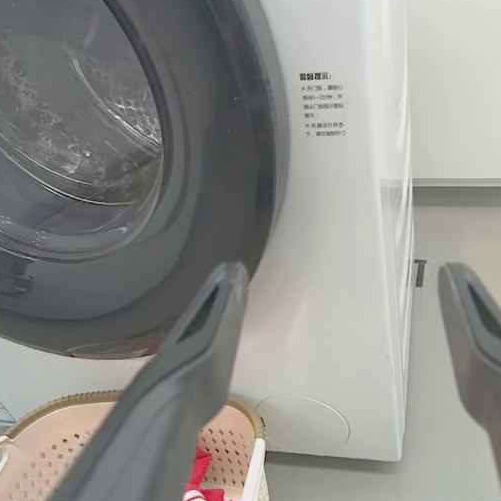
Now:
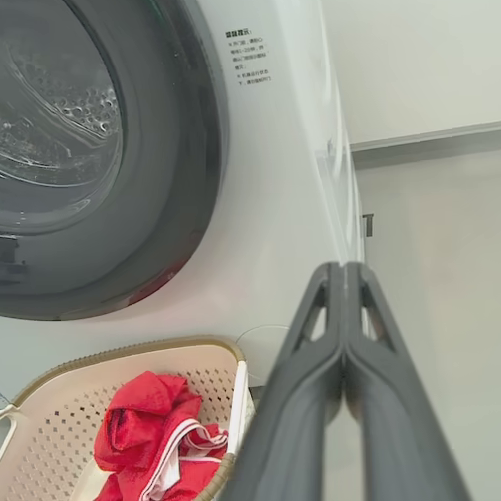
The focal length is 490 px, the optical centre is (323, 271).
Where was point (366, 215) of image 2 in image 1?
[418, 261]
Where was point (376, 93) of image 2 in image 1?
[450, 130]
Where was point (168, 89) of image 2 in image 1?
[221, 132]
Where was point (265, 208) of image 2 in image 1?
[314, 273]
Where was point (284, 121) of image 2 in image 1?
[352, 182]
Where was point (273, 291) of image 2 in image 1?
[308, 360]
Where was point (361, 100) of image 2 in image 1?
[432, 135]
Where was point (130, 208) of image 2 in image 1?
[161, 252]
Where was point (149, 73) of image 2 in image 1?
[202, 111]
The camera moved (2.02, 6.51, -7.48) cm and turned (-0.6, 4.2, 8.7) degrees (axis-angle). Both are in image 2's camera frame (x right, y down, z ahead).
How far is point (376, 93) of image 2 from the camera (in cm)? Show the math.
In image 1: (450, 130)
Lens distortion: small
Without the rotation = (450, 130) rotated by (0.6, -4.2, -8.7) degrees = (390, 112)
Shift in y = 112 − 93 = 19 px
Pixels from centre = 112 − 271 = -159 px
Depth = (focal length × move down − pixels from centre × move ahead) / shift = (490 × 6.51 − (-159) × (-7.48)) / 19 = (3189.9 − 1189.32) / 19 = 2000.58 / 19 = 105.3 cm
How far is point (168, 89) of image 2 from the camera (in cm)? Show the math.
In image 1: (221, 132)
Lens distortion: small
Without the rotation = (221, 132) rotated by (0.6, -4.2, -8.7) degrees = (162, 144)
Shift in y = 144 − 89 = 55 px
Pixels from centre = 144 − 271 = -127 px
Depth = (focal length × move down − pixels from centre × move ahead) / shift = (490 × 6.51 − (-127) × (-7.48)) / 55 = (3189.9 − 949.96) / 55 = 2239.94 / 55 = 40.7 cm
